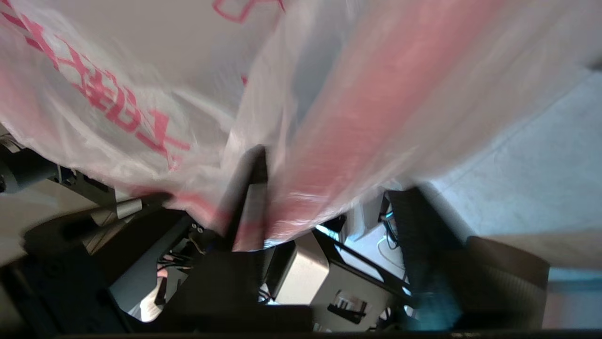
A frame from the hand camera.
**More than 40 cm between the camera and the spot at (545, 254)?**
Yes.

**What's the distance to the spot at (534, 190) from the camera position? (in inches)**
Approximately 29 in.

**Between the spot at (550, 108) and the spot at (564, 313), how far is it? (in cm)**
Approximately 81 cm.

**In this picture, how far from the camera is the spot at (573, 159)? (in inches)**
Approximately 24 in.

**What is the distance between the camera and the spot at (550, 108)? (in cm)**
Approximately 53 cm.

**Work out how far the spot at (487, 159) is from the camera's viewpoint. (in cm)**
Approximately 72 cm.

